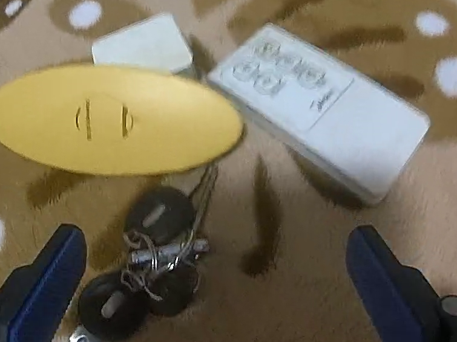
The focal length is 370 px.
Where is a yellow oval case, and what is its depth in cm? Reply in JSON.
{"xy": [115, 120], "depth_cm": 17.6}
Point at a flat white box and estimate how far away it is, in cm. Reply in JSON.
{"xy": [321, 108], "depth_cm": 17.0}
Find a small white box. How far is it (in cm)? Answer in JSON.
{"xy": [145, 45], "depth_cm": 19.7}
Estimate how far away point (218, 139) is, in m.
0.173
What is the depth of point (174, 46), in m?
0.194
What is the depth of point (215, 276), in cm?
15.0
